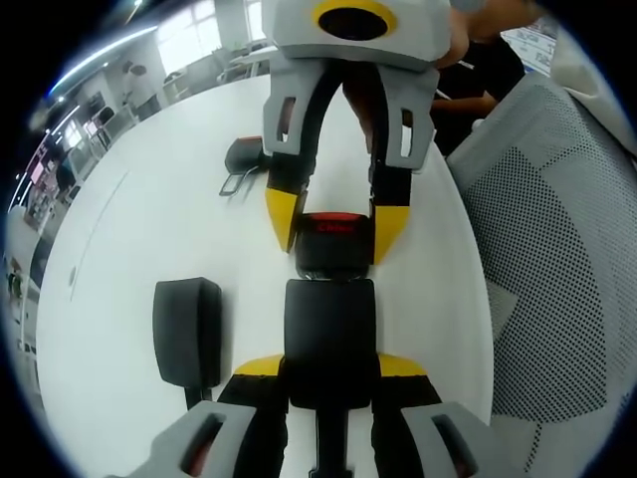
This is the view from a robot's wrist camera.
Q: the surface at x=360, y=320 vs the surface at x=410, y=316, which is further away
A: The farther one is the surface at x=410, y=316.
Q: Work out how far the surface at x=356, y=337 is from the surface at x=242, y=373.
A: Approximately 2.3 inches.
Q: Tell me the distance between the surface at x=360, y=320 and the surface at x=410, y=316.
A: The distance is about 2.2 inches.
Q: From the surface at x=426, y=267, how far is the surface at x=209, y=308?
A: Estimated: 6.3 inches.
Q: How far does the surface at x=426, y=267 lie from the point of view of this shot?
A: 5.9 inches from the camera.
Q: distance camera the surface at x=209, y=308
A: Roughly 4.8 inches from the viewpoint.
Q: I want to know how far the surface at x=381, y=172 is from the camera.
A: Maybe 4.3 inches.
